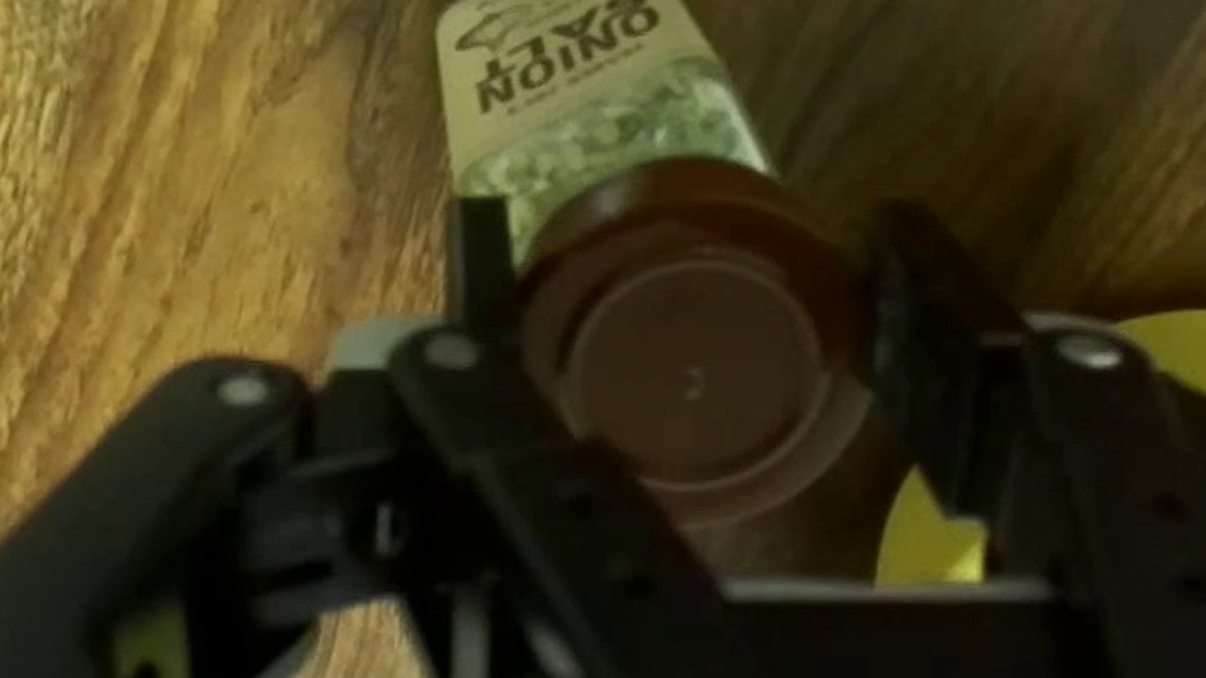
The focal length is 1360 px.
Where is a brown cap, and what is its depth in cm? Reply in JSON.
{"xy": [693, 306], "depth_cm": 15.8}
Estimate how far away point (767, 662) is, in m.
0.078
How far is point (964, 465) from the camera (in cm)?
13.6
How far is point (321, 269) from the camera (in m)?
0.281
